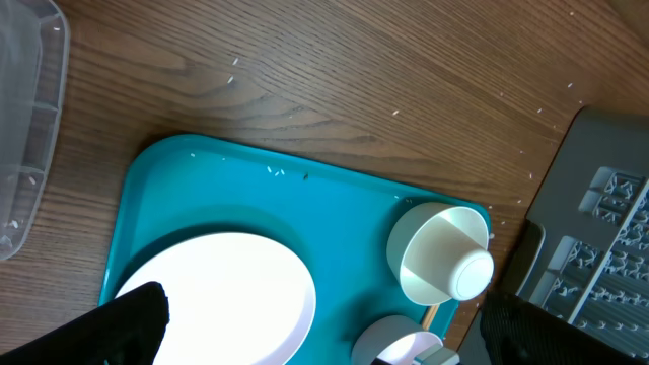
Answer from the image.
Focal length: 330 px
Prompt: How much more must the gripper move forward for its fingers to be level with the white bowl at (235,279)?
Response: 16.5 cm

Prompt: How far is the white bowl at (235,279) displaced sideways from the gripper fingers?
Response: 8.4 cm to the left

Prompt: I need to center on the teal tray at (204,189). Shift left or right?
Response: left

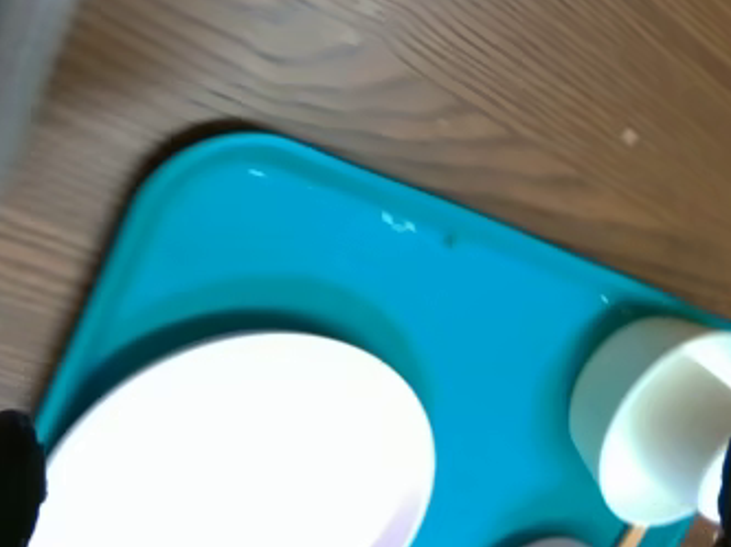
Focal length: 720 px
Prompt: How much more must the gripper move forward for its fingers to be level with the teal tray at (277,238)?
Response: 20.2 cm

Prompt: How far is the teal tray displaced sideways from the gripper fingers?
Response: 4.6 cm to the left

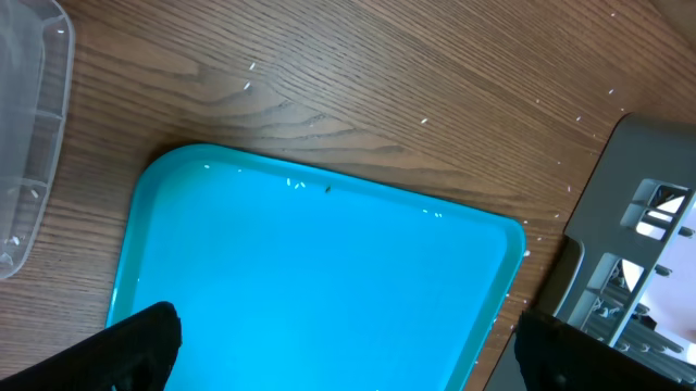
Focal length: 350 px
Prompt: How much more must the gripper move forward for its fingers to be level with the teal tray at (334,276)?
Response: 20.3 cm

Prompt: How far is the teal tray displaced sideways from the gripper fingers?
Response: 1.5 cm to the left

